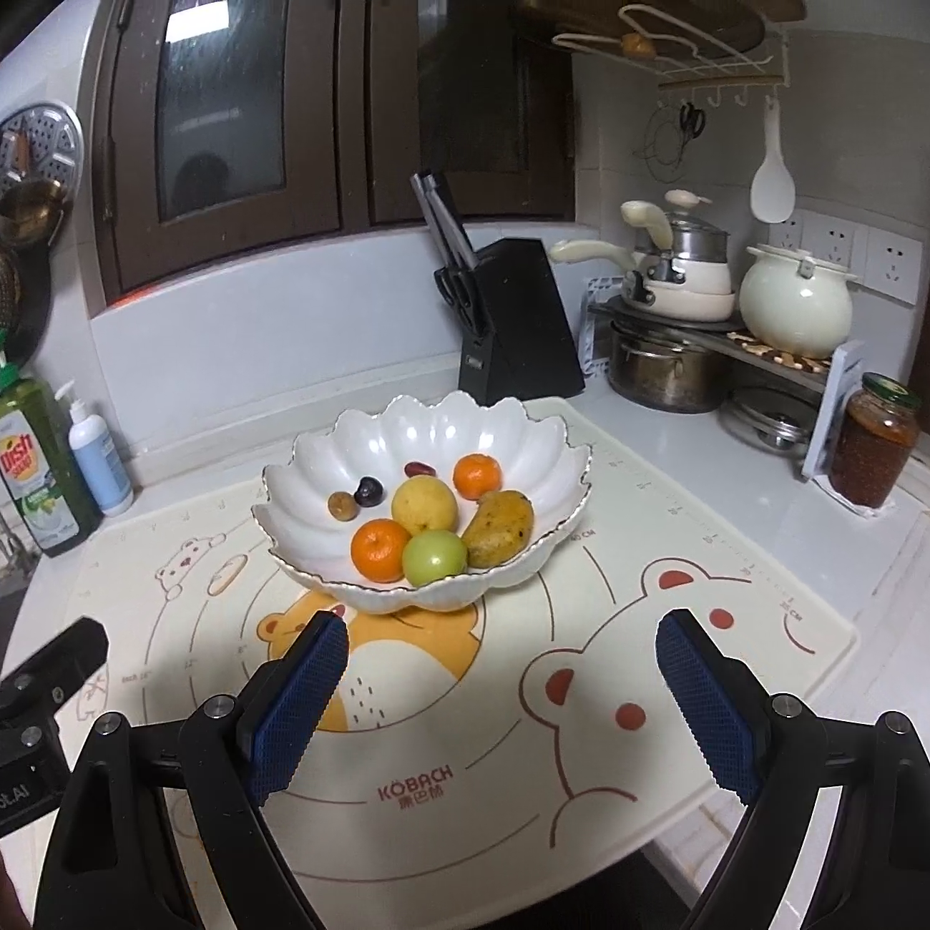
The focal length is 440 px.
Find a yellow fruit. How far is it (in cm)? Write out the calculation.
Position in the image: (425, 505)
Endpoints: (391, 508), (456, 500)
Span in pixels = √((456 - 391)² + (508 - 500)²) = 65 px
Physical span ≈ 5.1 cm
Depth = focal length × physical span / span in pixels = 440 × 5.1 / 65 = 34.5 cm
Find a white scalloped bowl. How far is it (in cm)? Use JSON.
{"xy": [536, 456], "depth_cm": 42.3}
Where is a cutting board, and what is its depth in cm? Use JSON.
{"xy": [501, 747], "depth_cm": 22.9}
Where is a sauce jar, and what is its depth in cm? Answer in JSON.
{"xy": [878, 428], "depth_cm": 34.3}
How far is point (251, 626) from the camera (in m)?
0.299
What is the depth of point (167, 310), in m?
0.400
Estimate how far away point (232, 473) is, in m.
0.488
